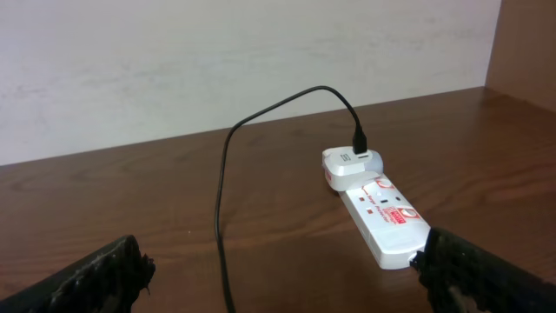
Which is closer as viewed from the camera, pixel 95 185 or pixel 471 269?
pixel 471 269

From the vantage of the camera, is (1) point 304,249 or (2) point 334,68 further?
(2) point 334,68

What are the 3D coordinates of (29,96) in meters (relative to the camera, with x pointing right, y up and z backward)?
(-0.477, 0.115, -0.541)

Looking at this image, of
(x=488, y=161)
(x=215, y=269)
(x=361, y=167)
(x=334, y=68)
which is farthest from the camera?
(x=334, y=68)

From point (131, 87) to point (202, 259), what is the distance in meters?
0.403

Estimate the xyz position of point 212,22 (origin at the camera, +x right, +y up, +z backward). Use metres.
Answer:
(-0.117, 0.246, -0.519)

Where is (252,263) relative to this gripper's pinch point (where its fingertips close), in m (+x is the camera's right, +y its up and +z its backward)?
(-0.025, -0.082, -0.211)

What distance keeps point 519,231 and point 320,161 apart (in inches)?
10.19

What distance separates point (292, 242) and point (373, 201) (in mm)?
106

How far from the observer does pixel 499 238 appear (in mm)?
291

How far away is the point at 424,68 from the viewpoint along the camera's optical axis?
613 mm

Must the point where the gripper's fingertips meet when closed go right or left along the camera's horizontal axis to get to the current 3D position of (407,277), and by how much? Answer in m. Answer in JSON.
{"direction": "right", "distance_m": 0.125}

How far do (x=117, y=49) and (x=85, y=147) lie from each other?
23.2cm

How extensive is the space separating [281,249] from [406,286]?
12.8cm

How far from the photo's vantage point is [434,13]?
0.559 metres

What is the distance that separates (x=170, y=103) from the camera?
22.93 inches

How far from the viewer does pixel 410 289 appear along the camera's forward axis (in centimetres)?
25.7

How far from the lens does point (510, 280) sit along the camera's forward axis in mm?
61

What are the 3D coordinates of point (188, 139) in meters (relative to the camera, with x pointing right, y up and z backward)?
(-0.186, 0.033, -0.601)

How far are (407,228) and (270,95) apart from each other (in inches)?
15.78

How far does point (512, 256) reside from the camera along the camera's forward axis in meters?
0.272

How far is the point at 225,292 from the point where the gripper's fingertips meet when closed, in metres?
0.215

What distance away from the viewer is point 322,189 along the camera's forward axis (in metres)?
0.398

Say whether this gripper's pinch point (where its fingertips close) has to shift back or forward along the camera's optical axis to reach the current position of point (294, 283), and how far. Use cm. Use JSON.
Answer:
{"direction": "forward", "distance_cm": 18.4}

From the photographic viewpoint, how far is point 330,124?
0.574 meters

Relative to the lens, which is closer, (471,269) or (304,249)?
(471,269)

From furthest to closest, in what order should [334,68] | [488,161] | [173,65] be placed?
[334,68] > [173,65] > [488,161]
